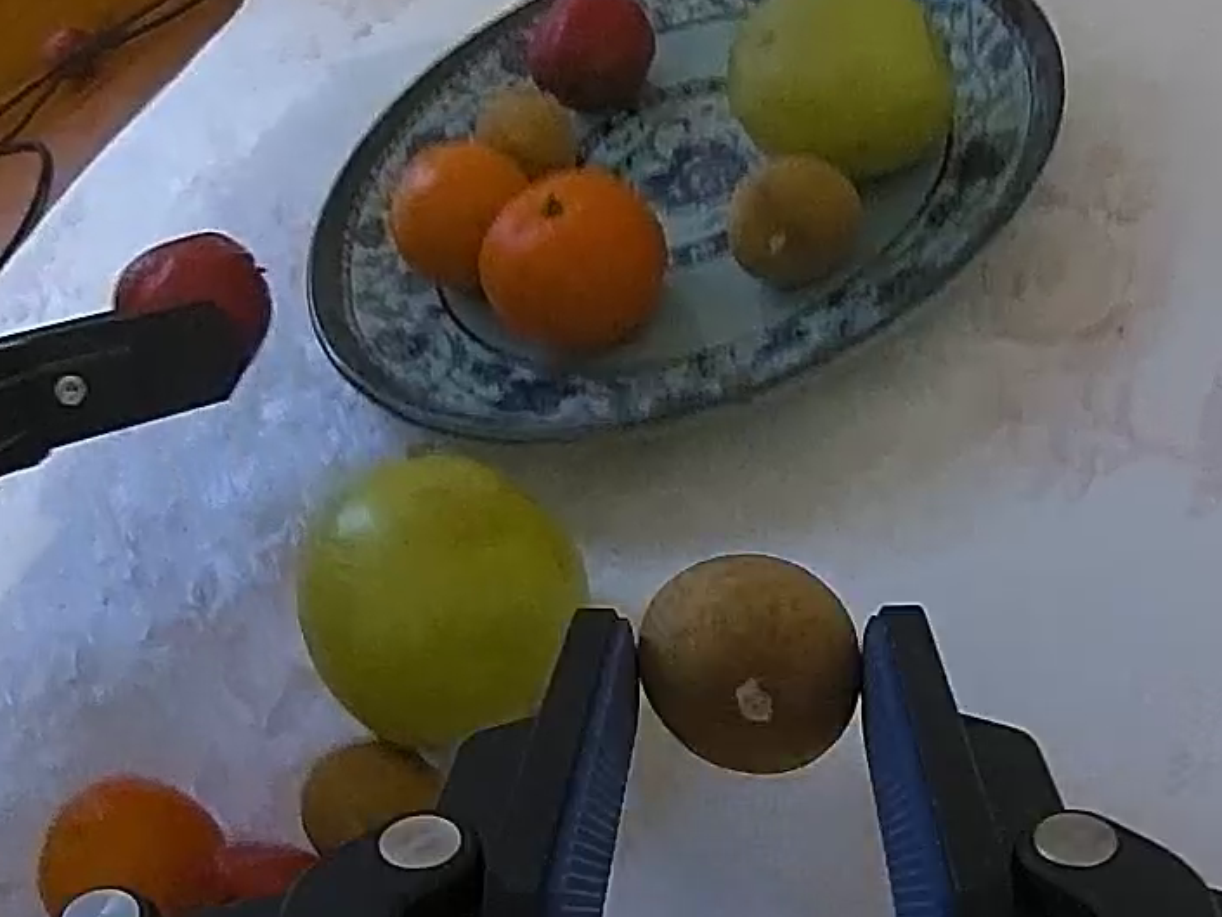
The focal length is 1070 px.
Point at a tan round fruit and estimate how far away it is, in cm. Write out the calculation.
Location: (747, 652)
Edge pixels: (749, 555), (749, 772)
Size in pixels = 772 - 555 = 217 px
Real size: about 2.4 cm
Depth = focal length * real size / size in pixels = 1070 * 2.4 / 217 = 11.8 cm
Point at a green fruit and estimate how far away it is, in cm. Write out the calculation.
Location: (834, 73)
Edge pixels: (741, 122), (935, 34)
Size in pixels = sqrt((935 - 741)^2 + (122 - 34)^2) = 213 px
Real size: about 4.2 cm
Depth = focal length * real size / size in pixels = 1070 * 4.2 / 213 = 21.1 cm
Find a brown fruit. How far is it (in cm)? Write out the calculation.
Location: (796, 207)
Edge pixels: (765, 279), (823, 161)
Size in pixels = sqrt((823 - 765)^2 + (279 - 161)^2) = 131 px
Real size: about 2.5 cm
Depth = focal length * real size / size in pixels = 1070 * 2.5 / 131 = 20.4 cm
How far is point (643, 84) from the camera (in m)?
0.272
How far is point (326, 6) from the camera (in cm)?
40.1
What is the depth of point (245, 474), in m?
0.225
